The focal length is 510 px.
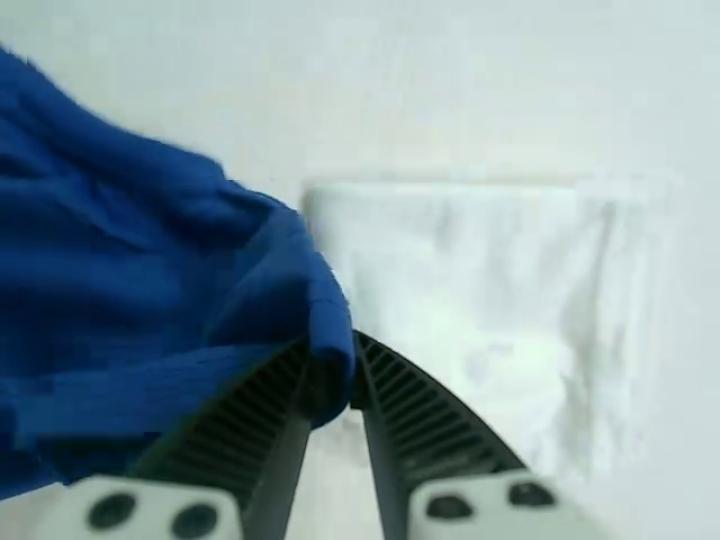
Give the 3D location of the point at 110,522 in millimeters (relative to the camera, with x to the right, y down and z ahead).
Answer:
(-37, 35, 71)

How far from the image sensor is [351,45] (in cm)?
25.7

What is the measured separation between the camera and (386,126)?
10.17 inches

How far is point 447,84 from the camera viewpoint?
0.874 feet

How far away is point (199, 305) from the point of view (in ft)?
0.650

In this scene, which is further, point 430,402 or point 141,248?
point 141,248

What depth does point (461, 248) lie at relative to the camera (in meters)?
0.244

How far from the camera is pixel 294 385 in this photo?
11.4 centimetres

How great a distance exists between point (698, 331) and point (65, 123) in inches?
12.83

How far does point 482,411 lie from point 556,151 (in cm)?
14.5

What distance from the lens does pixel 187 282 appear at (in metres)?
0.200

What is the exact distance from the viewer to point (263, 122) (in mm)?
247

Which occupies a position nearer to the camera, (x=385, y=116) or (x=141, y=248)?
(x=141, y=248)

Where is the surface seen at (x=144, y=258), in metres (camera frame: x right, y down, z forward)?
(-0.089, -0.005, 0.199)

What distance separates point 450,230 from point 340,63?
0.101m

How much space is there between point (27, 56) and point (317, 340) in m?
0.208

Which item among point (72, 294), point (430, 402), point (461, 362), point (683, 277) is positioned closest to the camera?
point (430, 402)

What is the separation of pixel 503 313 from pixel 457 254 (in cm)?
3.7

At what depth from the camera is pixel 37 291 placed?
0.190 metres

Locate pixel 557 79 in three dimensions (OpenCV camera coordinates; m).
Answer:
(0.102, -0.105, 0.279)

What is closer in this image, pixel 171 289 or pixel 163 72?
pixel 171 289

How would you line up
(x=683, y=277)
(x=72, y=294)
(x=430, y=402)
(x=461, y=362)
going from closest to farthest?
(x=430, y=402) → (x=72, y=294) → (x=461, y=362) → (x=683, y=277)

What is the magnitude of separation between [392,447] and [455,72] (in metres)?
0.226
